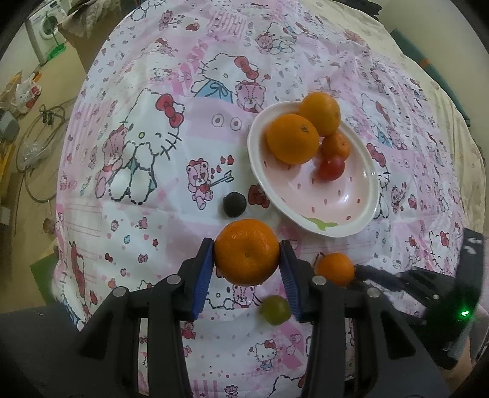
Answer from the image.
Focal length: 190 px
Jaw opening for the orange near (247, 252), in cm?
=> Approximately 3.9 cm.
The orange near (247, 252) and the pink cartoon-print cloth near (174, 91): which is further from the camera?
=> The pink cartoon-print cloth.
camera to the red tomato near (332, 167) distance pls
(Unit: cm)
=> Approximately 22.0 cm.
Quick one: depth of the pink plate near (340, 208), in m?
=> Approximately 0.227 m.
